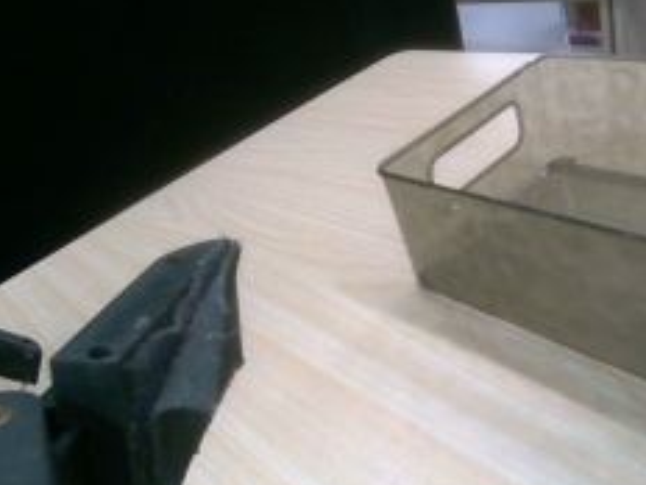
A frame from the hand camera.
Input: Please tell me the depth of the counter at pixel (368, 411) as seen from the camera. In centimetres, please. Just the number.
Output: 28.3
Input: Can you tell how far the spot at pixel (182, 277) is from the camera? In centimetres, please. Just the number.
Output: 8.7
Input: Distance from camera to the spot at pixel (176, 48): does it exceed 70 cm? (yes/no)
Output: Yes.
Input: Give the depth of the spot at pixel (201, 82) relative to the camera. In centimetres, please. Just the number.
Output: 142.3
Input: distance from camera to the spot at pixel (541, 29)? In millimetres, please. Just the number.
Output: 2371
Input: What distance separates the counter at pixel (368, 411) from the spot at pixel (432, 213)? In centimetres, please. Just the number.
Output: 9.7
